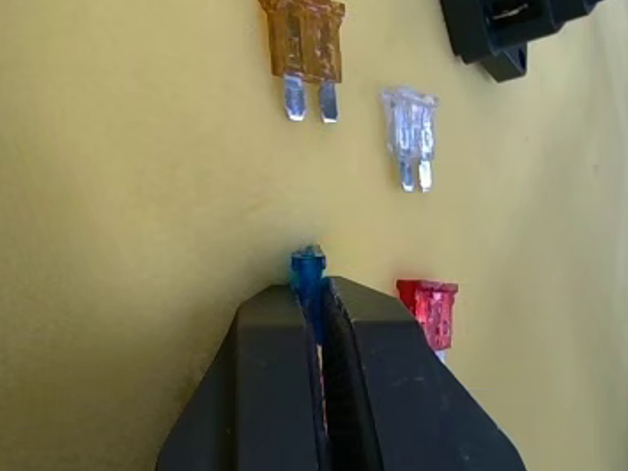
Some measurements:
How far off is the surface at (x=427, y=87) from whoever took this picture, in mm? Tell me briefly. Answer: About 163 mm from the camera.
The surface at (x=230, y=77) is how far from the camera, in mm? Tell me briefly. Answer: Roughly 100 mm.
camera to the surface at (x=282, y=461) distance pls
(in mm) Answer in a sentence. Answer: I'd say 62 mm.
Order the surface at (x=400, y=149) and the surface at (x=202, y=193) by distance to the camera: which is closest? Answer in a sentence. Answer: That's the surface at (x=202, y=193).
